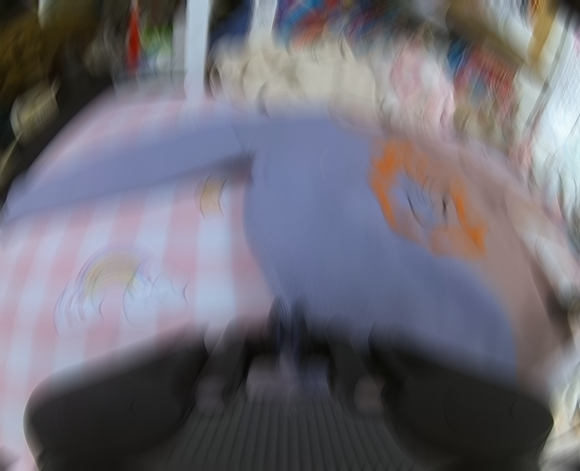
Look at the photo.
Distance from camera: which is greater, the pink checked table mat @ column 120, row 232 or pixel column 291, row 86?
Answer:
pixel column 291, row 86
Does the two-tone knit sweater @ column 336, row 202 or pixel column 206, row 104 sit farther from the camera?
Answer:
pixel column 206, row 104
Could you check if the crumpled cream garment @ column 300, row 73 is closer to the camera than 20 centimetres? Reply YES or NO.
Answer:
NO
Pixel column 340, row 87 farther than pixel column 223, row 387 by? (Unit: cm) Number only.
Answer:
36.3
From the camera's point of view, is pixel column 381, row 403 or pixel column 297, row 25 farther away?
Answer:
pixel column 297, row 25
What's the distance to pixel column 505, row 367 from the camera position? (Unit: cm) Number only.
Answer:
14.9
